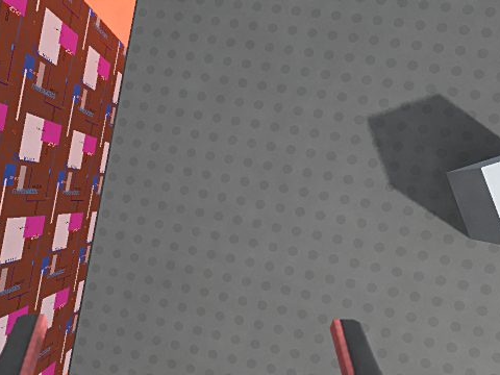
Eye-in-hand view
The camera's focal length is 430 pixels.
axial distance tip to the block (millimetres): 66
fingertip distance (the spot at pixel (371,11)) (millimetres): 189
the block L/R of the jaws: right
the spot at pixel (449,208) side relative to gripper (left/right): right
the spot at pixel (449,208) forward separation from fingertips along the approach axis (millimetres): 89
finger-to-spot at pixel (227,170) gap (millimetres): 122
